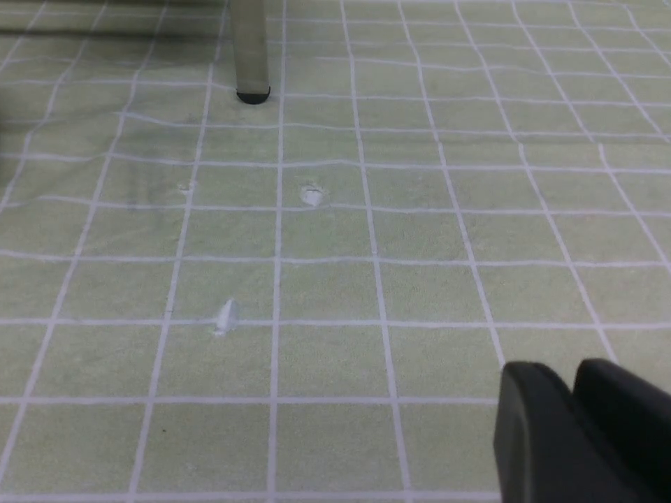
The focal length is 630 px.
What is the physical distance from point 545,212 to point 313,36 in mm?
228

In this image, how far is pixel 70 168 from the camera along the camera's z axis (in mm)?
340

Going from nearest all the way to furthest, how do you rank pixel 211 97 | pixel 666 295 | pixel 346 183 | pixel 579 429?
pixel 579 429 < pixel 666 295 < pixel 346 183 < pixel 211 97

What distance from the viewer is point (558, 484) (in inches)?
2.98

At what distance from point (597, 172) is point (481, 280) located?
12.3 cm

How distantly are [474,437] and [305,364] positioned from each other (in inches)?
2.77

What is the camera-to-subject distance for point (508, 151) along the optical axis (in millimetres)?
384

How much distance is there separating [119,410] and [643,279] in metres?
0.24

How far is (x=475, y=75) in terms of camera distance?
0.45 m

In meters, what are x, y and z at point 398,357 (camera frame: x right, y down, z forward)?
(0.026, 0.044, 0.266)

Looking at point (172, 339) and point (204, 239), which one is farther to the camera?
point (204, 239)

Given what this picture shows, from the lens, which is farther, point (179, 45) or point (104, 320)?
point (179, 45)

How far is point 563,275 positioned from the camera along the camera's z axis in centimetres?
31.0

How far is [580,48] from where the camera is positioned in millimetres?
490

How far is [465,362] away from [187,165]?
0.611ft

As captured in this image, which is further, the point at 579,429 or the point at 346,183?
the point at 346,183

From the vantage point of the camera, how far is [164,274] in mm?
290

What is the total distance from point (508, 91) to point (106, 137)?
26.3 centimetres

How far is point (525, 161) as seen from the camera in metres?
0.38

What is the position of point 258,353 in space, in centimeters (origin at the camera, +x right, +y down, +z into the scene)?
(-3.2, 4.2, 26.2)

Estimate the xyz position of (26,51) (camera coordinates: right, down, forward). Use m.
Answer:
(-0.215, -0.140, 0.431)

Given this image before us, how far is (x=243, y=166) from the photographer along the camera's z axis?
35.4cm

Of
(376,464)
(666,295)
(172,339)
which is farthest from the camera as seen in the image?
(666,295)
